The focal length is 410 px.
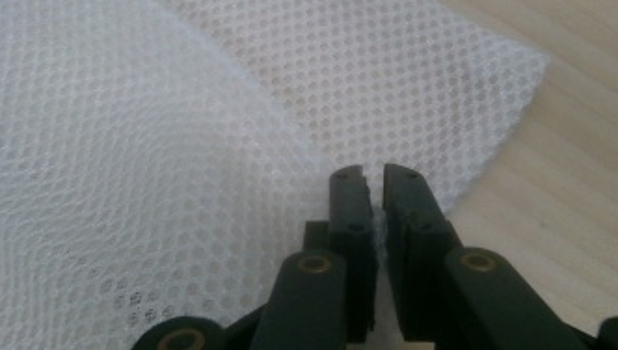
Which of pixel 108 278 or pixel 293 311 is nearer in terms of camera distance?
pixel 293 311

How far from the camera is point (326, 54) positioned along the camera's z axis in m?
0.130

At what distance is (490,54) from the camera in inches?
4.89

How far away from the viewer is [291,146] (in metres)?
0.118

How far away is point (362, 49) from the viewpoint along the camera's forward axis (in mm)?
130

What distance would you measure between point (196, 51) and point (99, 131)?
4.0 cm

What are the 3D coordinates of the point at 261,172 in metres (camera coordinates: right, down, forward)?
(-0.013, -0.001, 0.113)

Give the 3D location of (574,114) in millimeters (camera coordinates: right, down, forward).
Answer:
(94, -22, 137)

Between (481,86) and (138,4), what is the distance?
0.118 meters

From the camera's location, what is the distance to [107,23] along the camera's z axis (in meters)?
0.141

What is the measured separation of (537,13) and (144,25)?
13.8cm

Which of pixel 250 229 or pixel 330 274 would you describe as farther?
pixel 250 229

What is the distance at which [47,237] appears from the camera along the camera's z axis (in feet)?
0.395

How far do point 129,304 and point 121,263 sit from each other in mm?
12

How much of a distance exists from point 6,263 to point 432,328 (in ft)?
0.388

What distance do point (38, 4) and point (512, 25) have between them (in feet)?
0.553

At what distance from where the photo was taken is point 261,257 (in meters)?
0.105

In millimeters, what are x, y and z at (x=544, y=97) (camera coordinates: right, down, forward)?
(82, -27, 135)

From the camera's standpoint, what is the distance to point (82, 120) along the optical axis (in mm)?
134

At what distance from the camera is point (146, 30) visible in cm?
13.8

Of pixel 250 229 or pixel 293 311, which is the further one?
pixel 250 229
